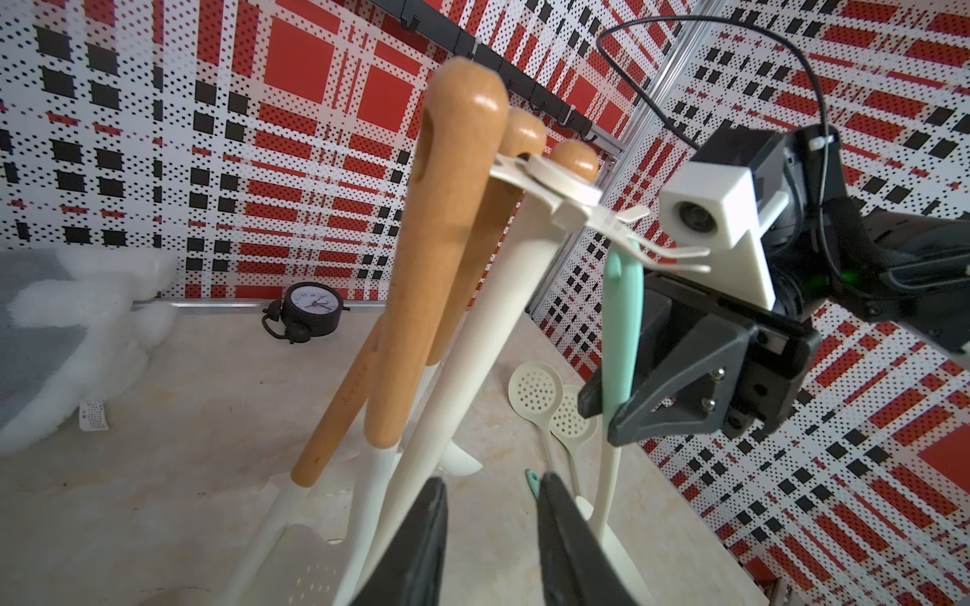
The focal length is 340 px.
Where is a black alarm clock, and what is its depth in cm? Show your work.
Position in the image: (308, 310)
Opposite edges: (293, 285), (311, 336)
Size in the image = sqrt((311 - 293)^2 + (336 - 285)^2) = 54 px
Actual size: about 8.8 cm
Depth = focal length * actual size / size in the image = 340 * 8.8 / 54 = 55.4 cm
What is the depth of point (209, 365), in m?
0.436
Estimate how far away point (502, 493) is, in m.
0.488
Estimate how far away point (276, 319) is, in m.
0.533
